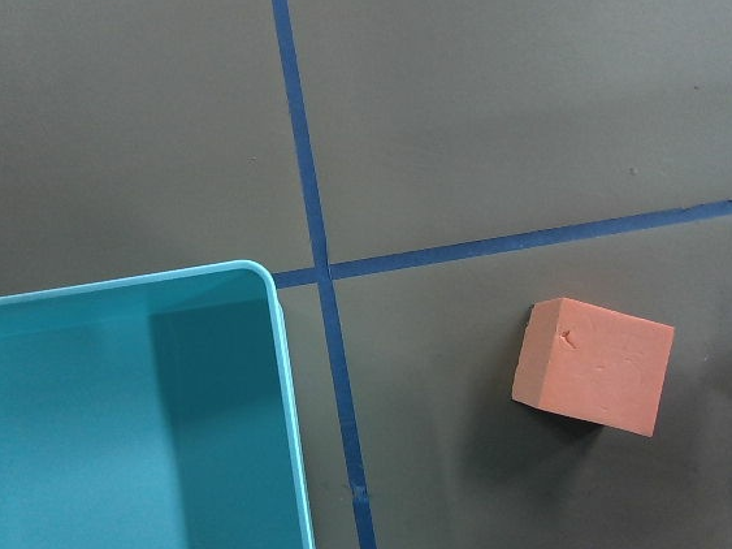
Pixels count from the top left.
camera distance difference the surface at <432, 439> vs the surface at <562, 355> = 0.051 meters
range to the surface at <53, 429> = 0.362 meters
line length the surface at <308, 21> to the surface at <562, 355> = 0.260 meters
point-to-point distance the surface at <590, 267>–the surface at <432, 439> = 0.147 meters
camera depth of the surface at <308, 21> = 0.393 meters
